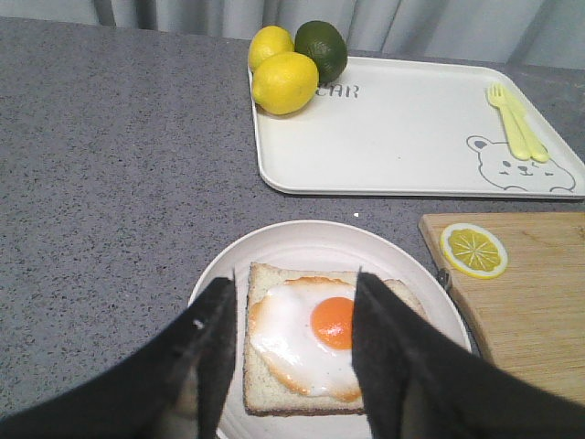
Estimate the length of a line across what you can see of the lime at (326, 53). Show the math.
True size ≈ 7.5 cm
Edges: (303, 23), (341, 72)
Size in the image = √((341 − 303)² + (72 − 23)²) = 62 px
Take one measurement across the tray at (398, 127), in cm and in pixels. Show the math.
True size ≈ 37.3 cm
Edges: (255, 124), (553, 129)
Size in the image = √((553 − 255)² + (129 − 124)²) = 298 px
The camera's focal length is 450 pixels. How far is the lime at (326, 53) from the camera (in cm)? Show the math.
Depth = focal length × true size ÷ size in the image = 450 × 7.5 ÷ 62 = 54.4 cm
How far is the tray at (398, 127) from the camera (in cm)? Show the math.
Depth = focal length × true size ÷ size in the image = 450 × 37.3 ÷ 298 = 56.3 cm
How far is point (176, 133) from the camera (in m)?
0.469
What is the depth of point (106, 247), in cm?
35.8
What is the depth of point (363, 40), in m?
0.670
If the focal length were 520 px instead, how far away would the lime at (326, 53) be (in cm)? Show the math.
Depth = focal length × true size ÷ size in the image = 520 × 7.5 ÷ 62 = 62.9 cm
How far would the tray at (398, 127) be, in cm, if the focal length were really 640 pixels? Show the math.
Depth = focal length × true size ÷ size in the image = 640 × 37.3 ÷ 298 = 80.1 cm
